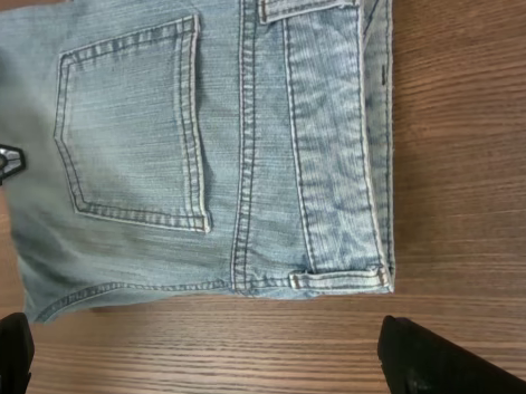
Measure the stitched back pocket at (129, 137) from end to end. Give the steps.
Real size: about 12.7 cm
Edge pixels: (124, 36), (134, 222)
Size in pixels = sqrt((134 - 124)^2 + (222 - 36)^2) = 186 px
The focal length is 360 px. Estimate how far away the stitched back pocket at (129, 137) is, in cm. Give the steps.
Depth = focal length * real size / size in pixels = 360 * 12.7 / 186 = 24.6 cm
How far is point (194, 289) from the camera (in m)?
0.247
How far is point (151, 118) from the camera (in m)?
0.239
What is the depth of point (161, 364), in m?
0.309
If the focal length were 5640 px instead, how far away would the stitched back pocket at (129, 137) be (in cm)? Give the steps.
Depth = focal length * real size / size in pixels = 5640 * 12.7 / 186 = 385.1 cm
